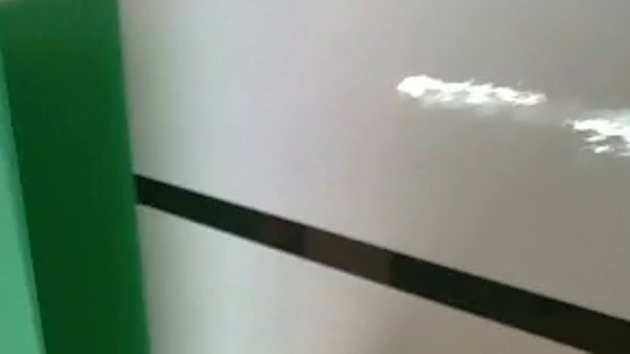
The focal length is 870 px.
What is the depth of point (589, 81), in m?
0.07
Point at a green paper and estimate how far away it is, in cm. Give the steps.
Position in the image: (62, 62)
Edge pixels: (32, 258), (137, 246)
Span in pixels = sqrt((137 - 32)^2 + (258 - 246)^2) = 106 px
Physical span ≈ 1.5 cm
Distance from the camera = focal length * physical span / span in pixels = 870 * 1.5 / 106 = 12.3 cm
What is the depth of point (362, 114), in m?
0.09
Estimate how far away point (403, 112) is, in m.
0.09
